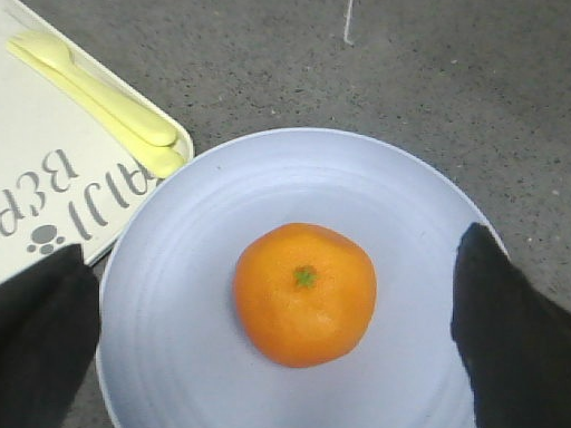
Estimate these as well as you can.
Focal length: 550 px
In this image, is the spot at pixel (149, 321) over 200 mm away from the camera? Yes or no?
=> Yes.
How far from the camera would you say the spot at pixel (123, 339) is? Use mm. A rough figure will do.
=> About 295 mm.
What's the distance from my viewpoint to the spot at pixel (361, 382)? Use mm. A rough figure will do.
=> About 298 mm.
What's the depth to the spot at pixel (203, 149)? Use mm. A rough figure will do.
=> About 368 mm.
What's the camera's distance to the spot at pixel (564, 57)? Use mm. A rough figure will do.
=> About 413 mm.
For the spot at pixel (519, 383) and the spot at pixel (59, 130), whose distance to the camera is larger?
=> The spot at pixel (59, 130).
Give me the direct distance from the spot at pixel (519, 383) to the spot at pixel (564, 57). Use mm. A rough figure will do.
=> About 401 mm.
